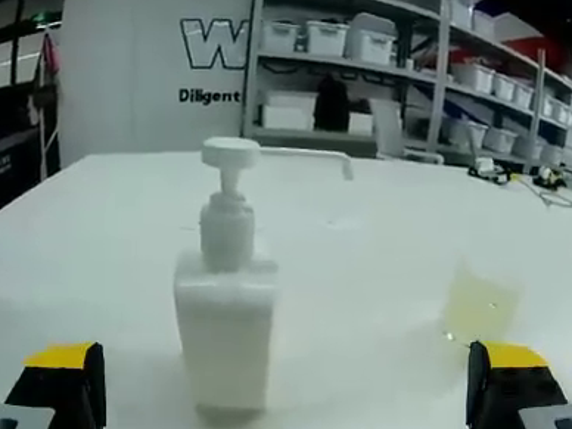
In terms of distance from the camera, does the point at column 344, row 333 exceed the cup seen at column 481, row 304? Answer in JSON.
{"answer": true}
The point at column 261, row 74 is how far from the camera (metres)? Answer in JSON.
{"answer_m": 2.602}
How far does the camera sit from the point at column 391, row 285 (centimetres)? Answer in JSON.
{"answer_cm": 38.4}
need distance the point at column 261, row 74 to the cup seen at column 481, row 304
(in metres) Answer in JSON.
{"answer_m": 2.741}
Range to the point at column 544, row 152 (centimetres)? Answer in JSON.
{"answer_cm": 290.8}
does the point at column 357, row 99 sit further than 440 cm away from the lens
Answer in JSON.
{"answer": false}
